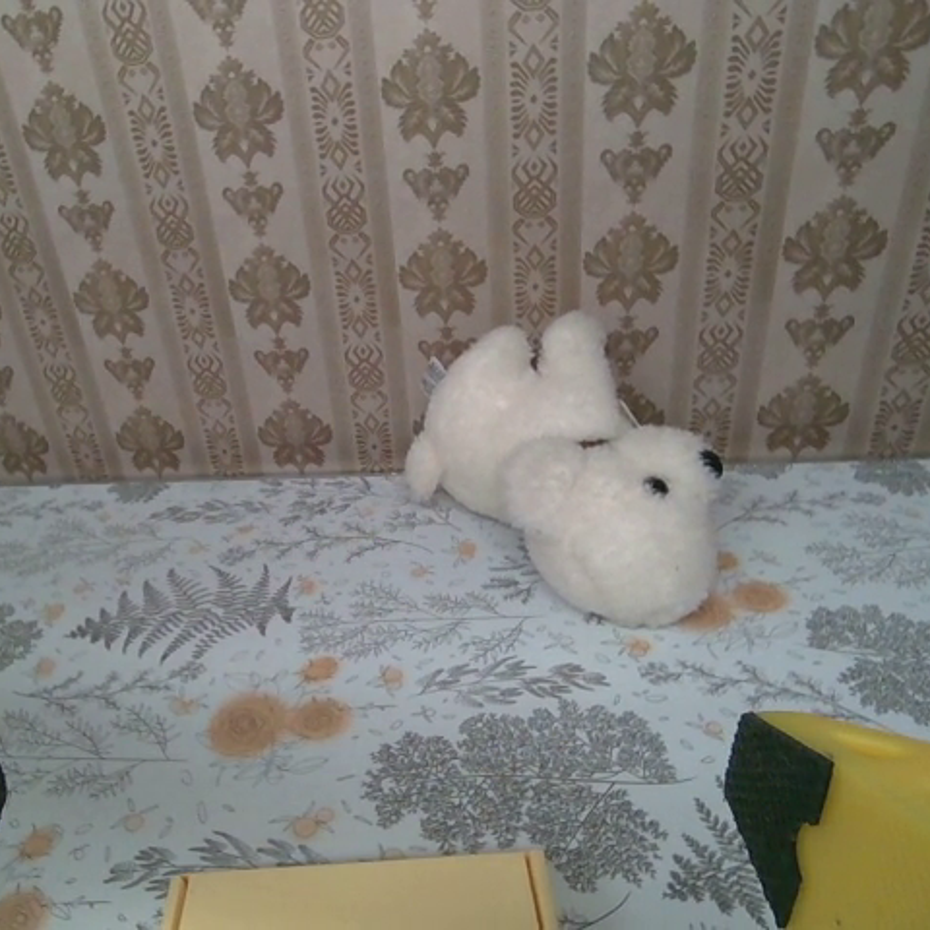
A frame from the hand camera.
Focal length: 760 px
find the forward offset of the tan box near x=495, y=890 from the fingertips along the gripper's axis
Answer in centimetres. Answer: roughly 12.5 cm
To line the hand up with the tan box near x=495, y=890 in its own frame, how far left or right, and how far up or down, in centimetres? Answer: right 5.4 cm; down 20.2 cm
